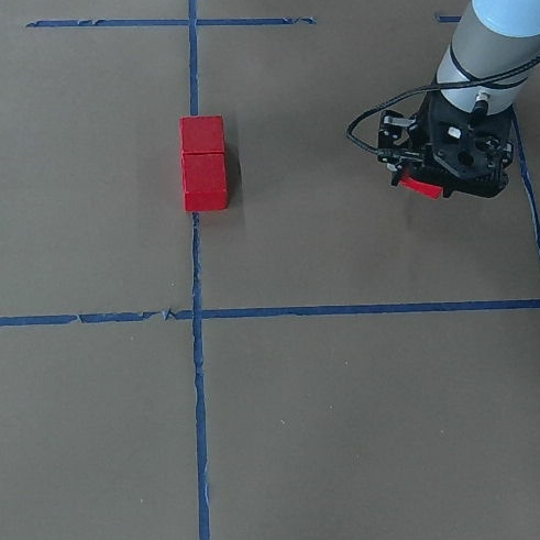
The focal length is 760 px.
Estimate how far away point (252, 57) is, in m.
0.973
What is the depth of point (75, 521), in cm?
74.7
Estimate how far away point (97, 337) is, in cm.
81.8
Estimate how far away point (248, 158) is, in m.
0.916
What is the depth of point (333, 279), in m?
0.856
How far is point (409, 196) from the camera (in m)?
0.903
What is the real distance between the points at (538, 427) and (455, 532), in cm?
14.6
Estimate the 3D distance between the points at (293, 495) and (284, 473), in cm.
2.3
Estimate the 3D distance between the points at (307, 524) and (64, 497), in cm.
24.2
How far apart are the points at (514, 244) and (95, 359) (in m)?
0.494
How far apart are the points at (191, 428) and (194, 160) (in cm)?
29.3
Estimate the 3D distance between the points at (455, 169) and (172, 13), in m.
0.490
